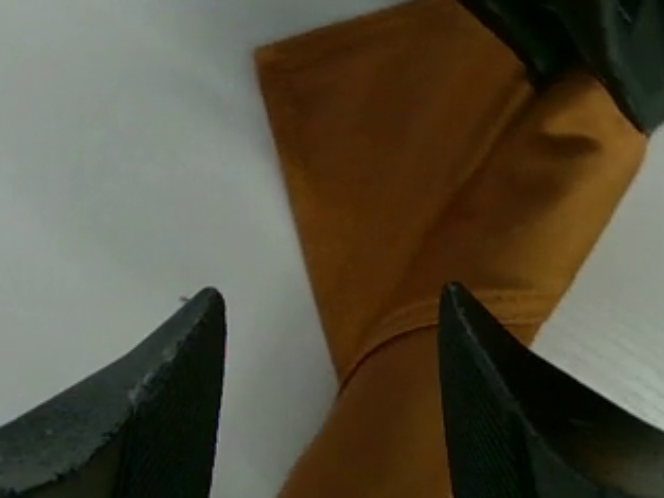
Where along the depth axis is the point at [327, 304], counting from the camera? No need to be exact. Looks like 23 centimetres.
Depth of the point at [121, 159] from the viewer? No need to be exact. Roughly 25 centimetres from the viewpoint.
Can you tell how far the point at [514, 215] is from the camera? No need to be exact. Approximately 21 centimetres.
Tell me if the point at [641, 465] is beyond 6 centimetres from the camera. Yes
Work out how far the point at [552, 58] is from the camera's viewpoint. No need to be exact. Close to 21 centimetres.
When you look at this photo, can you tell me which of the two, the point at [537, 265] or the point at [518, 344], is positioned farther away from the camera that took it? Probably the point at [537, 265].
